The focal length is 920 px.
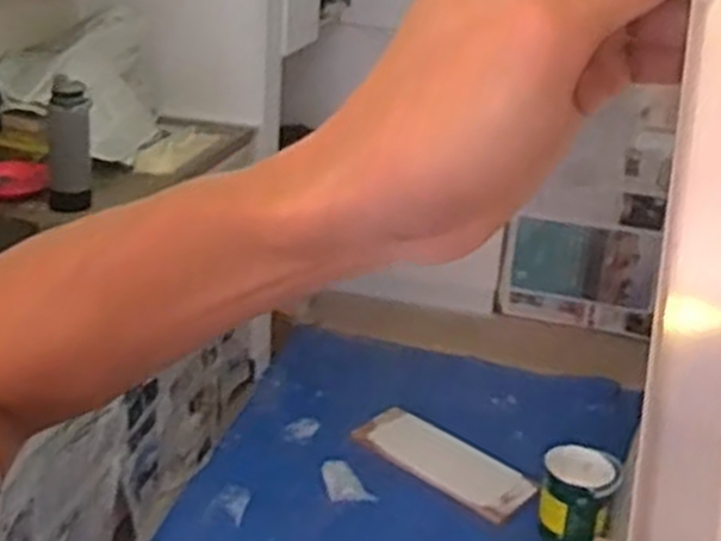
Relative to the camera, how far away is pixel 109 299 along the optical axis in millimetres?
316

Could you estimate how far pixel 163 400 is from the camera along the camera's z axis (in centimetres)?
263.0

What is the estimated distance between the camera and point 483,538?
2718mm

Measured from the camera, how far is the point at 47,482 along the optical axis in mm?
2012

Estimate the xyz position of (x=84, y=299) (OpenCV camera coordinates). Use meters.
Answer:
(-0.098, 0.009, 0.321)

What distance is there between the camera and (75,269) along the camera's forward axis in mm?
315

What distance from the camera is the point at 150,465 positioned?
2586 mm

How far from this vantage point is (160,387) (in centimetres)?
258.7

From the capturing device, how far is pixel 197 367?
9.185ft

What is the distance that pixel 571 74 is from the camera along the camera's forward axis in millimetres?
202

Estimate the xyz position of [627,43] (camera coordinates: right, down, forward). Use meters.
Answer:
(0.070, -0.061, 0.244)
